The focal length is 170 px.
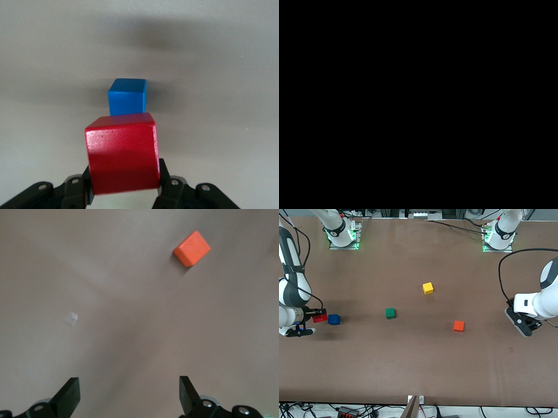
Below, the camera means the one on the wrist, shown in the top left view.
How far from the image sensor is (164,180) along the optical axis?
121 mm

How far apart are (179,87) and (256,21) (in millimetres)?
129

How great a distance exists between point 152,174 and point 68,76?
21.6 cm

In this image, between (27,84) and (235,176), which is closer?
(27,84)

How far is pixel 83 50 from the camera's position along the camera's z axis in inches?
9.74

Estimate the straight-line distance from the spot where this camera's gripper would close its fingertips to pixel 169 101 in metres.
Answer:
0.14

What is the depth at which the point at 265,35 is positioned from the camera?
22.0 centimetres

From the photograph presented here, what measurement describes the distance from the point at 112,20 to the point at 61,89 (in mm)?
140

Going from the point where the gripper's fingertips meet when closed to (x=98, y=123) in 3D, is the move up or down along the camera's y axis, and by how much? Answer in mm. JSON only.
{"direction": "up", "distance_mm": 46}

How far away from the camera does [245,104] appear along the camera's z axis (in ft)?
0.89

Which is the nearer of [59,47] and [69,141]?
[59,47]

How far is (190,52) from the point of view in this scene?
0.24m

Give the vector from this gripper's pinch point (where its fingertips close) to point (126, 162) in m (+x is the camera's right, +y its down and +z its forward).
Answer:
(0.001, -0.019, -0.044)

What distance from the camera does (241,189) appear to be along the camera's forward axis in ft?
1.23

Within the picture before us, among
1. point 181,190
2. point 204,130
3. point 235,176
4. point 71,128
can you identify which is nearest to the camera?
point 181,190

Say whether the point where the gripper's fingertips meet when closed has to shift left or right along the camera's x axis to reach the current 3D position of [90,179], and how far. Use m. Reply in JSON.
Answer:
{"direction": "left", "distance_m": 0.026}

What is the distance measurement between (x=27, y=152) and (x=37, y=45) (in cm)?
24.2

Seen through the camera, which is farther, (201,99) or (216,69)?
(201,99)

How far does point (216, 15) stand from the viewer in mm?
213

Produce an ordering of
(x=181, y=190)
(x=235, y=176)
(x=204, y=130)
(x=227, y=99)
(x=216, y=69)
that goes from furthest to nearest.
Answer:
(x=235, y=176) → (x=204, y=130) → (x=227, y=99) → (x=216, y=69) → (x=181, y=190)

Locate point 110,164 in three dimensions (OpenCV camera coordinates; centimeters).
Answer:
(-2.1, 4.3, 12.1)

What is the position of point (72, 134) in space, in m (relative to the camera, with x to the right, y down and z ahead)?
(-0.133, 0.057, 0.329)

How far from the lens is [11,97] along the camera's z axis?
298 millimetres

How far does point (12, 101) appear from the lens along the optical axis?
30.2cm

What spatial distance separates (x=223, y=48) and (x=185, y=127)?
0.14 m

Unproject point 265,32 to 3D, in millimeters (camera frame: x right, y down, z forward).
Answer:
(163, -95, 218)

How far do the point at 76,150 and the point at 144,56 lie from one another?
0.788 feet
